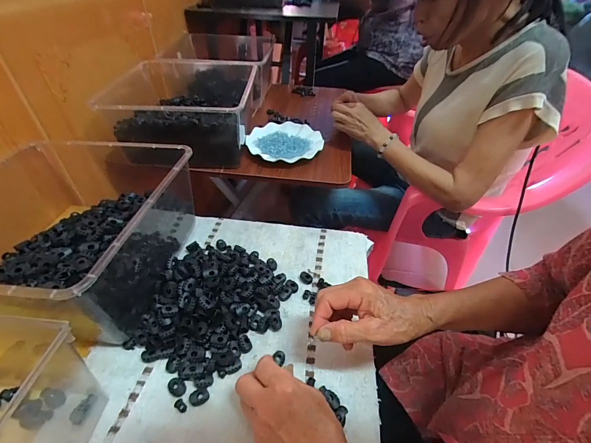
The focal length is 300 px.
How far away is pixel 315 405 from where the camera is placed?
29.0 cm

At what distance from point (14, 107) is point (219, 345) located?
0.51 metres

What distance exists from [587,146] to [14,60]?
1.09 meters

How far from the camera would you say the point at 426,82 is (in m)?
0.75

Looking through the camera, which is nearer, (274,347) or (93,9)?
(274,347)

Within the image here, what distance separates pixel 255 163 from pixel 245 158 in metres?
0.03

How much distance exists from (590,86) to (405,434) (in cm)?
86.1

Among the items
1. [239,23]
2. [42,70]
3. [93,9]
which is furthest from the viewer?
[239,23]

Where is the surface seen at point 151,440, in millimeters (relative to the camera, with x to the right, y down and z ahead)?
(-155, 237, 323)

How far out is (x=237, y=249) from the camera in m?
0.52

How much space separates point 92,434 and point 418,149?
0.80m

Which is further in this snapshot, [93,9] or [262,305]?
[93,9]

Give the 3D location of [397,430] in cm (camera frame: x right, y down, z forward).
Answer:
(19.4, 39.6, 56.6)

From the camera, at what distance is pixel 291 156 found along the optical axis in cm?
67.9

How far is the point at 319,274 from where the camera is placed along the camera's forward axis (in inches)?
19.38

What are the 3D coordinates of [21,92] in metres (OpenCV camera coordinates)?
(-0.456, -0.215, 0.498)

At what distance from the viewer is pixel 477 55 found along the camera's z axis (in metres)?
0.58

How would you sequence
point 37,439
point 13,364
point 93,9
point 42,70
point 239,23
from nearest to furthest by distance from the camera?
1. point 37,439
2. point 13,364
3. point 42,70
4. point 93,9
5. point 239,23

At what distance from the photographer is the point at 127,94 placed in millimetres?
723

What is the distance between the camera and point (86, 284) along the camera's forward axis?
29.2 cm

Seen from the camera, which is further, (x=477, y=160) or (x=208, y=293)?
(x=477, y=160)

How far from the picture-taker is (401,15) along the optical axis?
1.08 meters

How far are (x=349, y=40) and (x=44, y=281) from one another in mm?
2169
